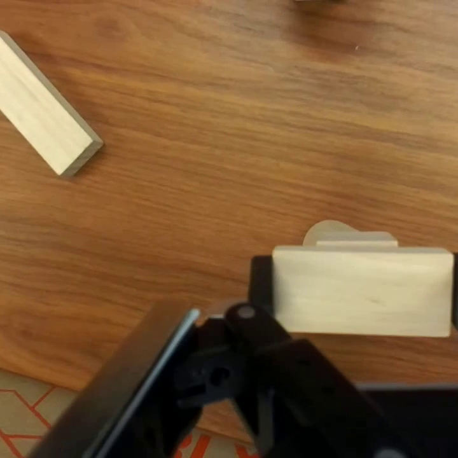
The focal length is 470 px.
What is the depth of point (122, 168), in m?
0.286
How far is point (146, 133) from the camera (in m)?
0.282
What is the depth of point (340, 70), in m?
0.263
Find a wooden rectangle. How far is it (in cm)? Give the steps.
Pixel: (12, 81)
Edge pixels: (9, 119), (50, 82)
Apparent size = √((50 − 9)² + (119 − 82)²) = 55 px
True size ≈ 3.3 cm
Depth = focal length × true size / apparent size = 470 × 3.3 / 55 = 28.2 cm
